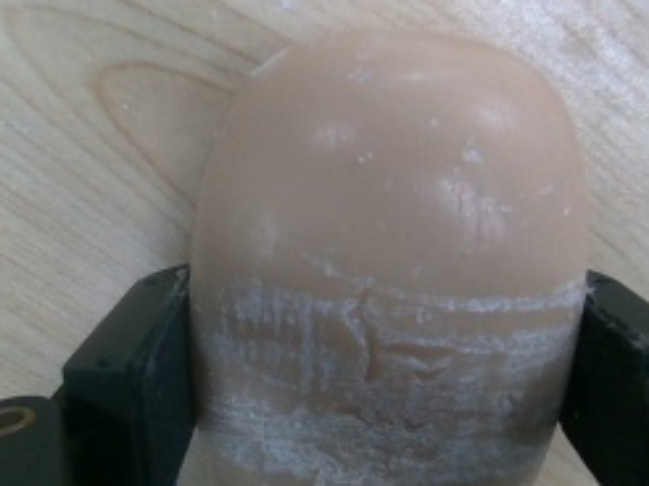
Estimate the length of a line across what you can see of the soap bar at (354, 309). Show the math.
Real span ≈ 5.3 cm
Endpoints: (191, 309), (581, 309)
Span in the image = 581 − 191 = 390 px
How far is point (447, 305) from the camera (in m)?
0.069
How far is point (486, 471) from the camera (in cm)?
8.0
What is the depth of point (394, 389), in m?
0.074
